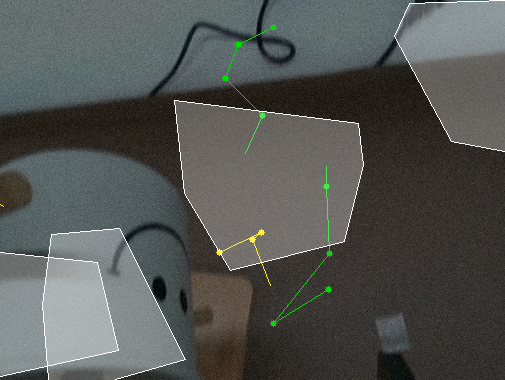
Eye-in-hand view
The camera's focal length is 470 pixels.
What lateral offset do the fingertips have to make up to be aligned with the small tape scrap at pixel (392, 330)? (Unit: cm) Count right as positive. 11.4
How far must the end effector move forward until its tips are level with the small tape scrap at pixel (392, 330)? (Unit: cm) 23.1
